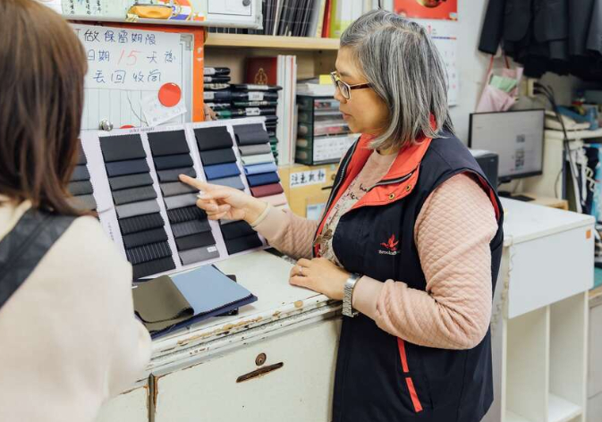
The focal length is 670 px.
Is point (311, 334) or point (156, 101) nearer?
point (311, 334)

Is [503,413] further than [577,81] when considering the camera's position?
No

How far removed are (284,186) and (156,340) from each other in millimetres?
1050

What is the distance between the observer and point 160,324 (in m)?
1.11

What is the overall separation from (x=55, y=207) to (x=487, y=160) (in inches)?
70.9

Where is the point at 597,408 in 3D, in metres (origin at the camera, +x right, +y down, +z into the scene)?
(1.01, 0.67, 2.27)

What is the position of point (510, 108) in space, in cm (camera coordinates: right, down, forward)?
(96, -47, 306)

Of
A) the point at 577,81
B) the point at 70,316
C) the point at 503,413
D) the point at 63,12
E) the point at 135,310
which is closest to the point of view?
the point at 70,316

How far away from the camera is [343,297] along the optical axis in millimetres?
1298

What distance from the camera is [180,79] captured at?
1.64m

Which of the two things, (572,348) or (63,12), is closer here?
(63,12)

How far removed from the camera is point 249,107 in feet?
6.40

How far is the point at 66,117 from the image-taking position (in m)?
0.73

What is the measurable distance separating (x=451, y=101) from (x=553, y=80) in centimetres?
78

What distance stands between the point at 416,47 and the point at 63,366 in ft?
2.88

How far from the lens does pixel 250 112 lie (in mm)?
1956

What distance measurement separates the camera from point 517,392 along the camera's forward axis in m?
2.13

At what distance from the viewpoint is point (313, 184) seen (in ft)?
7.06

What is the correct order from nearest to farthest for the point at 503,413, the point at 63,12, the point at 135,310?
1. the point at 135,310
2. the point at 63,12
3. the point at 503,413

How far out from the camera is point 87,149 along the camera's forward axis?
140cm

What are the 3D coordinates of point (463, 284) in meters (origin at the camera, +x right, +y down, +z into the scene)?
(0.29, 0.13, 1.19)

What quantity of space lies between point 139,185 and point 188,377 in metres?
0.48

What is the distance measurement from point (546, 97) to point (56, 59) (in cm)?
292
